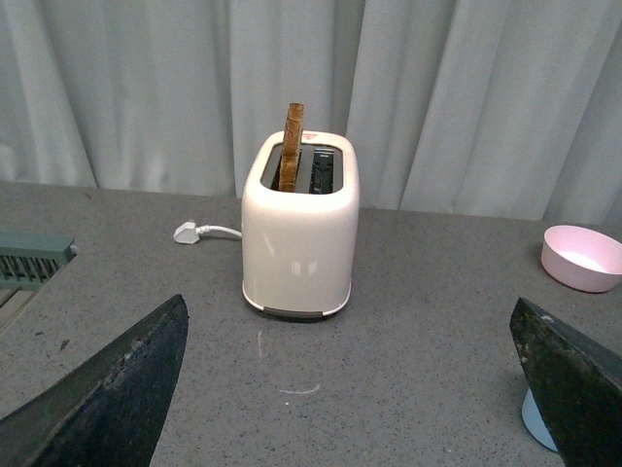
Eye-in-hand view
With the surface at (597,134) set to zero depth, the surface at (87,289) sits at -13 centimetres.
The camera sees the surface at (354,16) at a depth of 56 centimetres.
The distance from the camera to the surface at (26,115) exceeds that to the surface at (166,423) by 31 centimetres.
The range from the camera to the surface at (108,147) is 71 centimetres.
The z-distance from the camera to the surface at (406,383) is 40 centimetres.
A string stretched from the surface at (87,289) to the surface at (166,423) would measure 24 centimetres.
